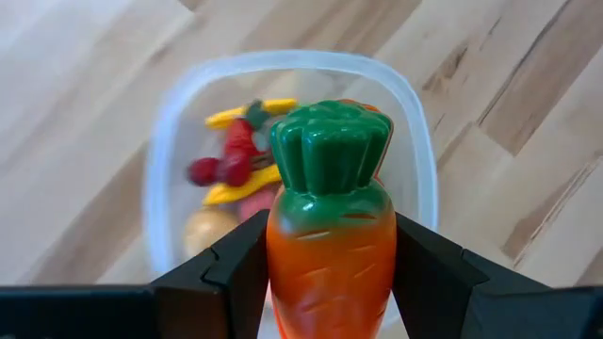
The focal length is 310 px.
I need to move sideways to line up with the orange carrot at 329,239, and the move is 4 millimetres to the left.
Lining up the fingers on the tan potato at 203,229 means moving them 71 millimetres to the left and 40 millimetres down.
Compared with the jaws, the tupperware at 414,161 is off to the right.
The remaining forward travel before the fingers are even with the tan potato at 203,229 is 65 millimetres.
